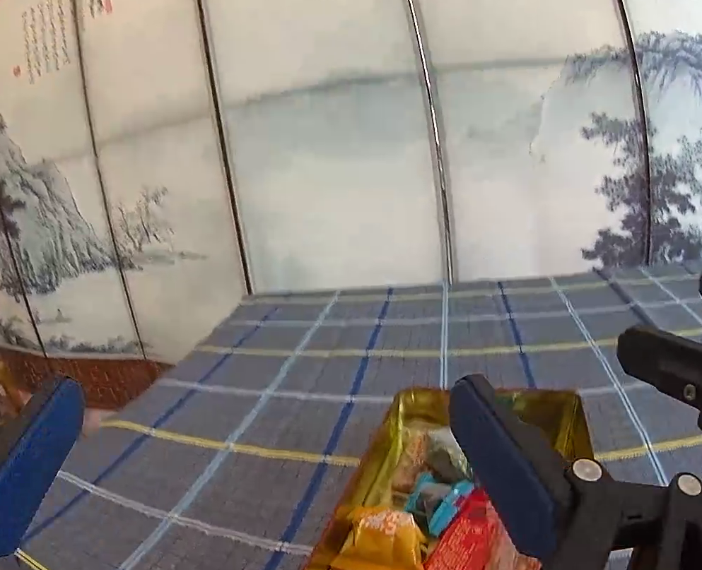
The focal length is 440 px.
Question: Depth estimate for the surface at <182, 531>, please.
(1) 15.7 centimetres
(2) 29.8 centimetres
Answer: (2) 29.8 centimetres

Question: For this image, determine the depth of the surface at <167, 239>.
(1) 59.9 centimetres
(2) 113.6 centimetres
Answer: (2) 113.6 centimetres

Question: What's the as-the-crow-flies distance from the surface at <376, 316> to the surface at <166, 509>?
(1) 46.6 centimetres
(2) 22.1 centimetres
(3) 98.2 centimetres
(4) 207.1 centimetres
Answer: (1) 46.6 centimetres

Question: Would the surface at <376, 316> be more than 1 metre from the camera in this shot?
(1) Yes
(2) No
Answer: (2) No

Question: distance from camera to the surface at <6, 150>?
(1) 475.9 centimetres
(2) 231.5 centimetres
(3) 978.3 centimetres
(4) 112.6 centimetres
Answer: (4) 112.6 centimetres

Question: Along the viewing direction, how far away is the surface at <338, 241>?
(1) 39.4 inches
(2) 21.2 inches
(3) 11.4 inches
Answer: (1) 39.4 inches

